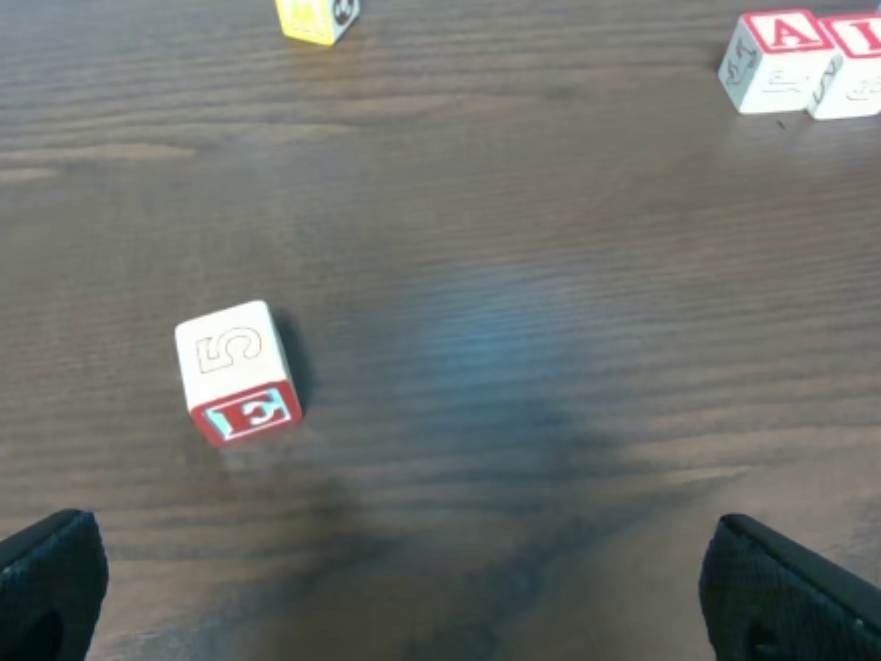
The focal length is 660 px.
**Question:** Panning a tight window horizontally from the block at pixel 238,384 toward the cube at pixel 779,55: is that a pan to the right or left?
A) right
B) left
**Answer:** A

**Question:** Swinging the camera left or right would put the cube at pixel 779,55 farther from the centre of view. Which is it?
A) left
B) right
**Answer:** A

